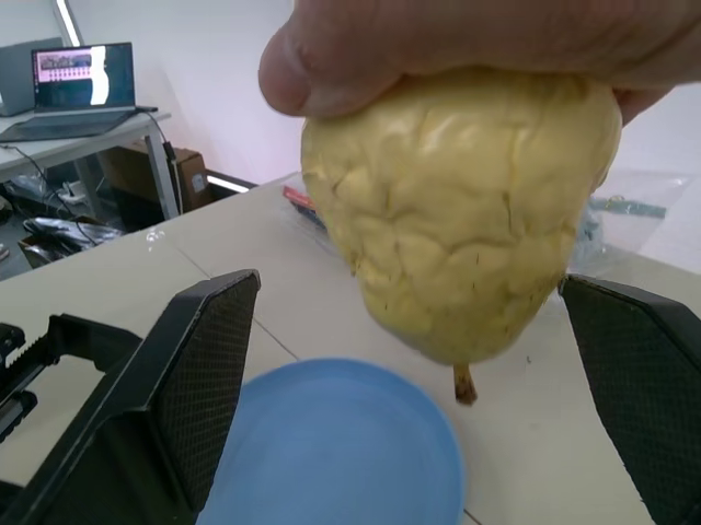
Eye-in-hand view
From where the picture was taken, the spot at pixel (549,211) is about 7.5 cm away.
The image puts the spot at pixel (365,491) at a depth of 30.3 cm.
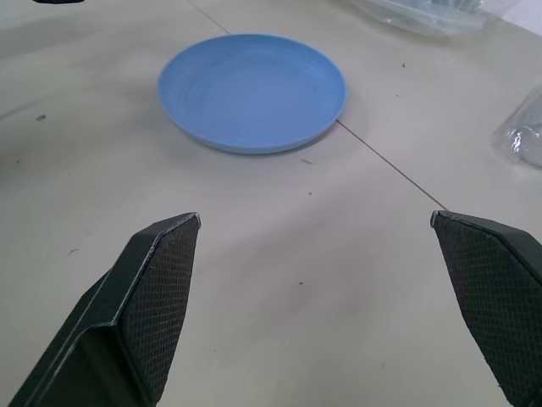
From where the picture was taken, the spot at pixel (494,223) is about 8.1 cm away.
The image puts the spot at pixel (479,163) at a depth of 35.0 cm.
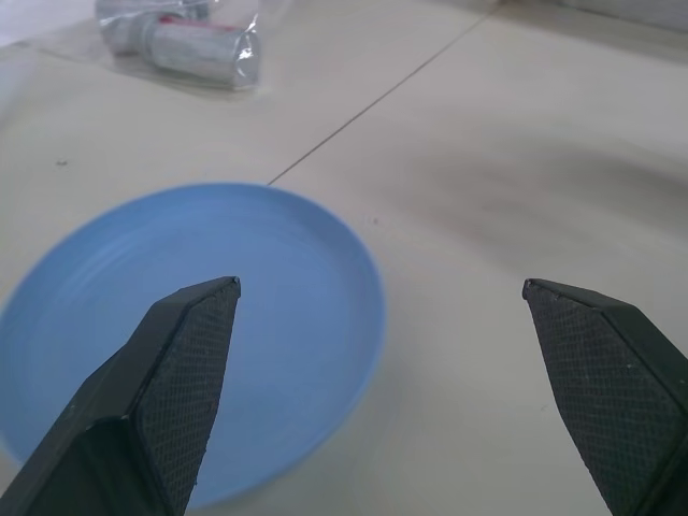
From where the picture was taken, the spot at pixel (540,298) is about 9.4 cm away.
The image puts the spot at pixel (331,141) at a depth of 37.6 cm.
